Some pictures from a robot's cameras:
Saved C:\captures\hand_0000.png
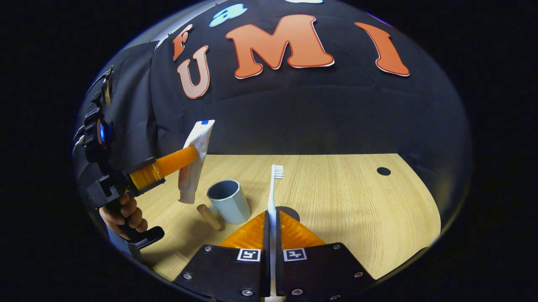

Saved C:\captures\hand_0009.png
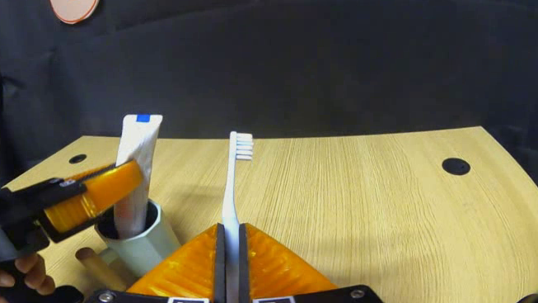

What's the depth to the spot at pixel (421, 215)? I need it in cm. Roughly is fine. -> 28
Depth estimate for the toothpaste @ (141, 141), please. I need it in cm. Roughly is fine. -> 20
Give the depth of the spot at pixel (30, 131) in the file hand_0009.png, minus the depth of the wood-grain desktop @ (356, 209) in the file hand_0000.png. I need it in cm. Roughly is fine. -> 48
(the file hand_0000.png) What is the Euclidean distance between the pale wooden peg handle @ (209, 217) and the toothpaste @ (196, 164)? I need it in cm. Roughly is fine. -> 12
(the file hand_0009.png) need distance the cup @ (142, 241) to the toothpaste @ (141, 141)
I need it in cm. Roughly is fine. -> 10
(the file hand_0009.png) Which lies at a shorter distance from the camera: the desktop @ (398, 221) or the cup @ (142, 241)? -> cup
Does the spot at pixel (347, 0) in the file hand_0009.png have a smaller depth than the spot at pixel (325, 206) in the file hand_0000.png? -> no
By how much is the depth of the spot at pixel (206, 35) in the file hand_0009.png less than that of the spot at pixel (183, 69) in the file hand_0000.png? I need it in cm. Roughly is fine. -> 6
